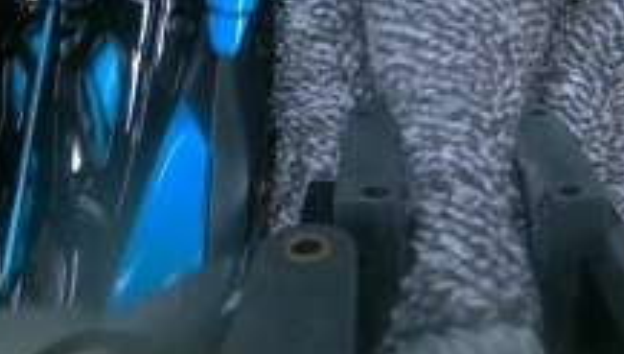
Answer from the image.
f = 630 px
Query: Say the depth of the spot at pixel <162, 243>. Measure in cm.
Result: Its depth is about 9.7cm.
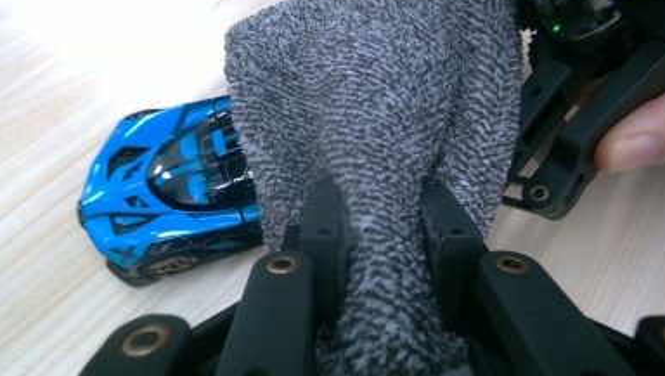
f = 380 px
Query: Say the depth of the spot at pixel <85, 276>. Measure in cm.
Result: Its depth is about 15.4cm.
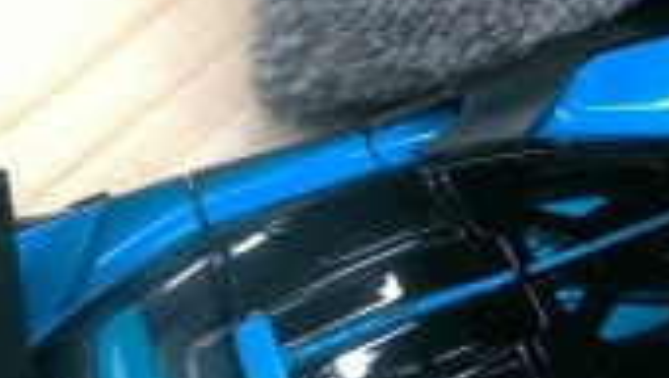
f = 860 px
Query: Say the depth of the spot at pixel <482, 198>. Measure in cm.
Result: Its depth is about 9.9cm.
